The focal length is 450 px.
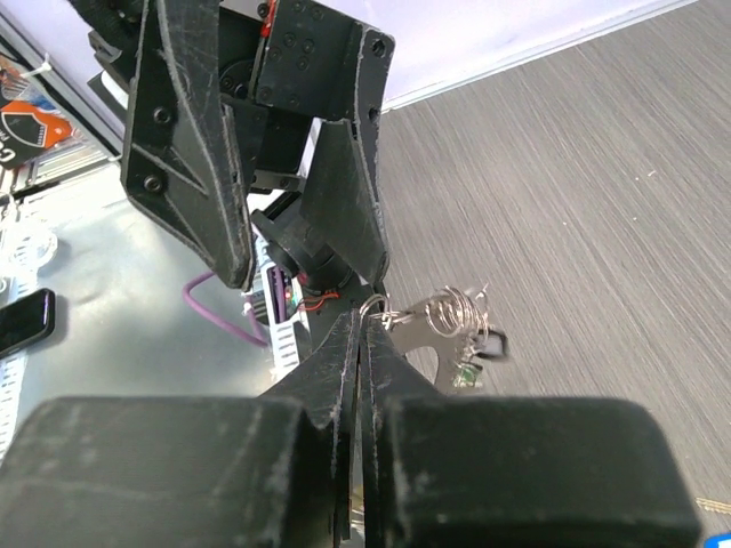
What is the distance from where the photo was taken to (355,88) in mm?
207

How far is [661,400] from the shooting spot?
15.72 inches

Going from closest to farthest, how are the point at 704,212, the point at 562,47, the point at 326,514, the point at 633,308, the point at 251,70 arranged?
the point at 326,514, the point at 251,70, the point at 633,308, the point at 704,212, the point at 562,47

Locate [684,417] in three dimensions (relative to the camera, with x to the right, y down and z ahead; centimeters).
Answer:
(27.9, 12.7, 38.9)

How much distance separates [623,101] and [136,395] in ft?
2.291

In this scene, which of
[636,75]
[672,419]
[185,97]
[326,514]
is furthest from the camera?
[636,75]

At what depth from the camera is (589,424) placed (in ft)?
0.110

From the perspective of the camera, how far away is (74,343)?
57.4cm

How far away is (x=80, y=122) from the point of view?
593mm

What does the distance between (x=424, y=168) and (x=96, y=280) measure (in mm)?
475

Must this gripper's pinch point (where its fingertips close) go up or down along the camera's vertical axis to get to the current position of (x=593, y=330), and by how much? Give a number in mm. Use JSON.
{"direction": "down", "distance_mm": 38}

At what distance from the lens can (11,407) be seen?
0.548m

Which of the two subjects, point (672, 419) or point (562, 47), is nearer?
point (672, 419)

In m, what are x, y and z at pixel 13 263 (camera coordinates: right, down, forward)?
(-0.525, -0.015, 0.655)

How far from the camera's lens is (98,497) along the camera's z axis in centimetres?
3.0

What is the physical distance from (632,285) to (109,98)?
0.586 metres

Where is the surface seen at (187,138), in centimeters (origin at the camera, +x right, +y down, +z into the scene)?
(-7.0, -5.3, 17.4)

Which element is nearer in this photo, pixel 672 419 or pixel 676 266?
pixel 672 419

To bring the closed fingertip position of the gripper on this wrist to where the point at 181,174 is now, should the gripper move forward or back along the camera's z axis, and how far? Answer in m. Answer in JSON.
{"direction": "forward", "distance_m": 0.028}

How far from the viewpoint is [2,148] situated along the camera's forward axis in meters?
0.747

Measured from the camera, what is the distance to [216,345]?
527 millimetres

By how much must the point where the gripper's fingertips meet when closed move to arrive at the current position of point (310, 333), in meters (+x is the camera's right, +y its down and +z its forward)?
(-0.061, 0.050, 0.353)

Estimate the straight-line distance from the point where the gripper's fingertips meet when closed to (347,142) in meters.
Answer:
0.099

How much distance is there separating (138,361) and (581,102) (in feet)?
2.127

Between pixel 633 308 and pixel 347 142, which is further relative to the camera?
pixel 633 308

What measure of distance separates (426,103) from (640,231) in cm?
32.9

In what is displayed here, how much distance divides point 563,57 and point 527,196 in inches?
9.73
